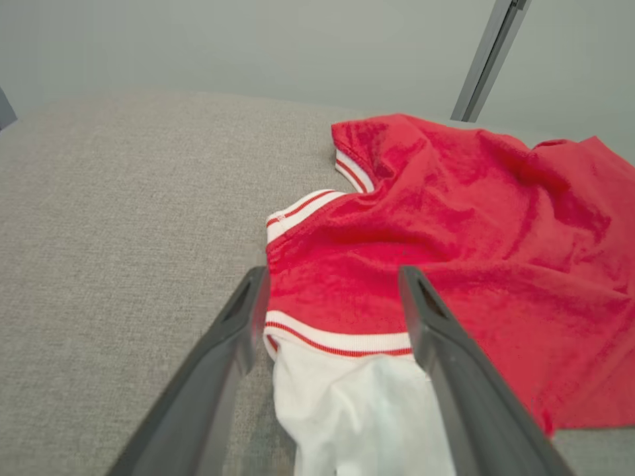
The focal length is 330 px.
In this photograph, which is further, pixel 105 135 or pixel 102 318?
pixel 105 135

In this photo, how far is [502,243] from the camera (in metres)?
0.23

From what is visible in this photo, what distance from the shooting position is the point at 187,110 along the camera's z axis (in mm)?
370

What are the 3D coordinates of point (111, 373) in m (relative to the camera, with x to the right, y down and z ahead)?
(-0.100, 0.066, 0.165)

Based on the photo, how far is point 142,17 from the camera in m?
0.55

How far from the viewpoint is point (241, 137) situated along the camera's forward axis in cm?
32.4

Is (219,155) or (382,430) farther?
(219,155)

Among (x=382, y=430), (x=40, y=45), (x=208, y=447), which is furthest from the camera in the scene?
(x=40, y=45)

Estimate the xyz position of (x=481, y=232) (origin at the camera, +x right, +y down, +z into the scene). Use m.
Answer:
(0.121, -0.004, 0.235)

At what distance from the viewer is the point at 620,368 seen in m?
0.18

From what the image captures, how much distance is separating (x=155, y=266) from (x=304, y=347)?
0.11m

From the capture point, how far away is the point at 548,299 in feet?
0.64

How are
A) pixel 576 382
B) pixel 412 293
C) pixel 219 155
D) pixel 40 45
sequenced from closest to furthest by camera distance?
pixel 412 293 < pixel 576 382 < pixel 219 155 < pixel 40 45

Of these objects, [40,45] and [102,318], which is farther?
[40,45]

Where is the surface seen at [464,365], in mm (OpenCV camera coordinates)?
(30, 27, 67)

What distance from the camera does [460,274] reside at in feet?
0.64

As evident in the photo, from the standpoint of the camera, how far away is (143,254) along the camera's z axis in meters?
0.21

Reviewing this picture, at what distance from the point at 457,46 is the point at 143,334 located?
0.68 metres

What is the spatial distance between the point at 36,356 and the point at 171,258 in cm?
7.9

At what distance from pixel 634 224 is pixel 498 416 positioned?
290mm

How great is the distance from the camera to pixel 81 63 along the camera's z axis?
0.60 meters

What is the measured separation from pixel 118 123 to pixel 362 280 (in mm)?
298

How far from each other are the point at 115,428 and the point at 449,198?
9.82 inches
